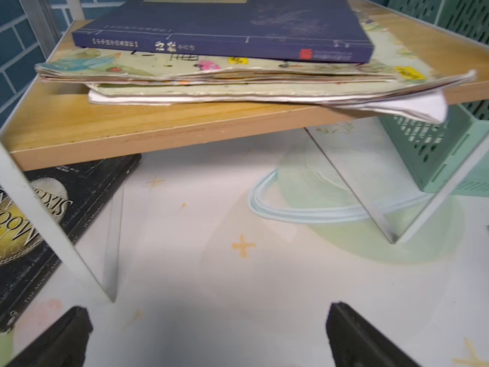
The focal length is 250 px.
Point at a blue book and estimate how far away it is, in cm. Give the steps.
Position in the image: (232, 20)
Edges: (113, 11), (359, 23)
Apparent size = sqrt((359 - 113)**2 + (23 - 11)**2) = 246 px
Actual size ~ 17.2 cm
Distance from the camera = focal length * actual size / apparent size = 250 * 17.2 / 246 = 17.5 cm
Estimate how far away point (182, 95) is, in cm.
12.9
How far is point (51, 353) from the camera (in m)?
0.066
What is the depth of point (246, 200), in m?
0.298
